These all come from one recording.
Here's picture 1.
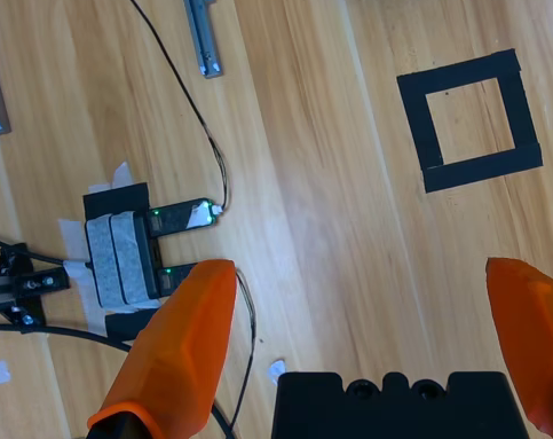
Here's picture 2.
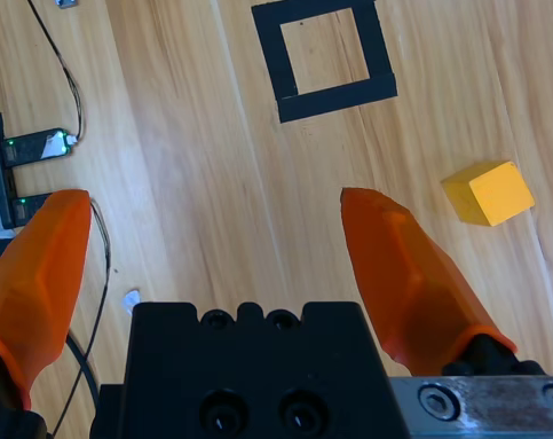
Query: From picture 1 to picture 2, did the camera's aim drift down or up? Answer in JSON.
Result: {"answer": "down"}
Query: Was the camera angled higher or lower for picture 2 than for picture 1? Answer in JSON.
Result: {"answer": "lower"}
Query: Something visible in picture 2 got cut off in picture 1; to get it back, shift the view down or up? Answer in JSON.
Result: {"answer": "down"}
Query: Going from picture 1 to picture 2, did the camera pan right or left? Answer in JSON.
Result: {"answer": "right"}
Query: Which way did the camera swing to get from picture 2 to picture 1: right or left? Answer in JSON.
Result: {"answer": "left"}
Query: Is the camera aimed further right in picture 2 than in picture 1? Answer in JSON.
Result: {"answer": "yes"}
